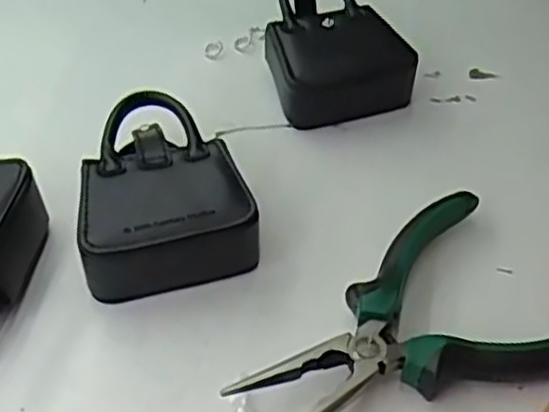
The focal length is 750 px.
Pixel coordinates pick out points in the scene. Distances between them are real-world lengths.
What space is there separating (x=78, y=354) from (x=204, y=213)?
7.7cm

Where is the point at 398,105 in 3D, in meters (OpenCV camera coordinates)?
(0.071, -0.058, 0.429)

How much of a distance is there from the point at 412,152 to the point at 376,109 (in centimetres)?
3.3

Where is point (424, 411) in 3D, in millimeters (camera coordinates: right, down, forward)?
(59, 80, 297)

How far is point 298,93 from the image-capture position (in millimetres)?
402

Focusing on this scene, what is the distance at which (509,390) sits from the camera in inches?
11.96

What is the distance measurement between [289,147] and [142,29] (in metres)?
0.171

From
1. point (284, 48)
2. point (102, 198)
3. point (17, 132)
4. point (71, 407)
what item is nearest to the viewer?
point (71, 407)

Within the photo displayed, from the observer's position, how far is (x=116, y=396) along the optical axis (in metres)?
0.308

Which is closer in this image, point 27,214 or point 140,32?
point 27,214

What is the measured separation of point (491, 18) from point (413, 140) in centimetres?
17.2

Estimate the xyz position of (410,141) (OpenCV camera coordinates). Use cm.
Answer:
(7.8, -3.7, 42.9)

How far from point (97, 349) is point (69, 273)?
4.4 centimetres

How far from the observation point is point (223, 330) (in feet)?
1.081

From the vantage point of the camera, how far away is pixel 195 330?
0.331 m

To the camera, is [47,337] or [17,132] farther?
[17,132]

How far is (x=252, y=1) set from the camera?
50.6cm

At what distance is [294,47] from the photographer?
415mm

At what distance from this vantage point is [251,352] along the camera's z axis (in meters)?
0.321

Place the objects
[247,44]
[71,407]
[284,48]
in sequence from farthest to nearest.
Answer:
[247,44] > [284,48] > [71,407]

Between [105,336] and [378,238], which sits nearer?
[105,336]

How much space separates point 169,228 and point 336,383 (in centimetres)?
9.4

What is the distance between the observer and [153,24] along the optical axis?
20.20 inches
